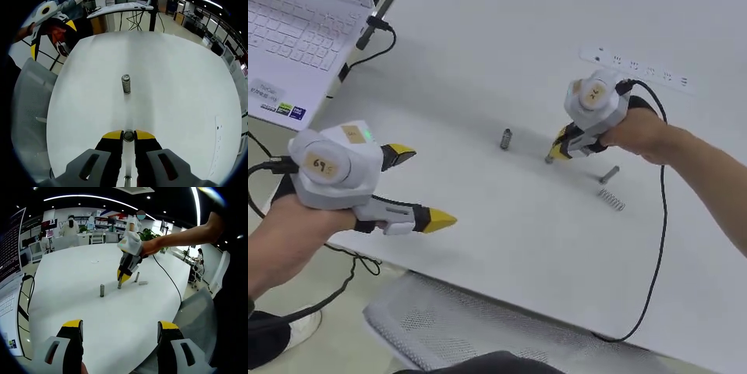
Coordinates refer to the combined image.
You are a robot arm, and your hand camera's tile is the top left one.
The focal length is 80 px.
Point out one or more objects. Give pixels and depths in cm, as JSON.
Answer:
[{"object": "small grey spring", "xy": [128, 136], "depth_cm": 10.6}]

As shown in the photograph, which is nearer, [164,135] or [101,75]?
[164,135]

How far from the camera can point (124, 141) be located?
0.146 meters

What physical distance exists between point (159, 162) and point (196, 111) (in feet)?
0.663

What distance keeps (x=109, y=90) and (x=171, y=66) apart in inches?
7.76

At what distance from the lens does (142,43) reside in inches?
10.48

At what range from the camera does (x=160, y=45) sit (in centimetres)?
26.2

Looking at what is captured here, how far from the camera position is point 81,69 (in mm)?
228

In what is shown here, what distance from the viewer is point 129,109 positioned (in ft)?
0.564

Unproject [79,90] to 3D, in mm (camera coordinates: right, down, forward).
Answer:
(-131, -12, 196)

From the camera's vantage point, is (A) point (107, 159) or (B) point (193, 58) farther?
(B) point (193, 58)

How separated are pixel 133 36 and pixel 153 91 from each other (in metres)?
0.268

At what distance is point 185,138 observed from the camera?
5.36 inches

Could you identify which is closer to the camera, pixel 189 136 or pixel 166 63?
pixel 189 136

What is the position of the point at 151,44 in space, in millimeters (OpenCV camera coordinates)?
(94, -197, 266)

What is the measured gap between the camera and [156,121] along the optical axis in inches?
6.26

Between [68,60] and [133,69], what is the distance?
0.914ft

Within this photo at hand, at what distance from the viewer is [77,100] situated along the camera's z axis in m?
0.186
